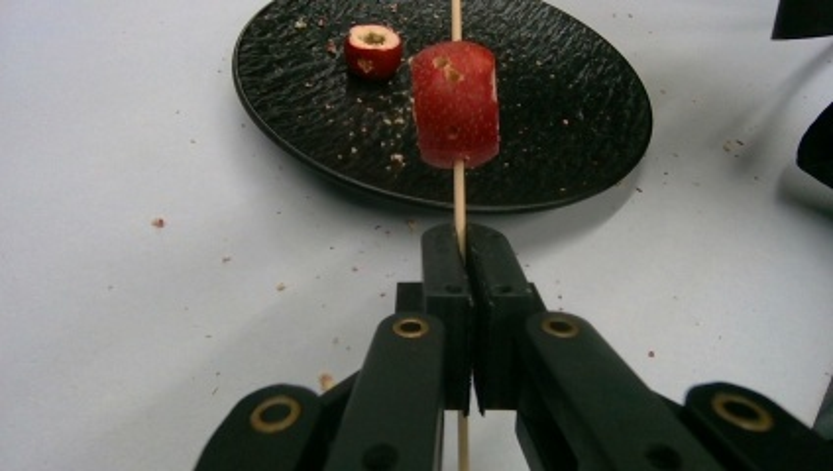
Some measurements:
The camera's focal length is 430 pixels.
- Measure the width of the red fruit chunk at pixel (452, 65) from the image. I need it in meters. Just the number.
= 0.017
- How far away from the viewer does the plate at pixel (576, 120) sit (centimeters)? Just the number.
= 21.5
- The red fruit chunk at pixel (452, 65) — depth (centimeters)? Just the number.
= 8.4
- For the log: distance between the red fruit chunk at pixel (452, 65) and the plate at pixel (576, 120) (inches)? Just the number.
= 6.0
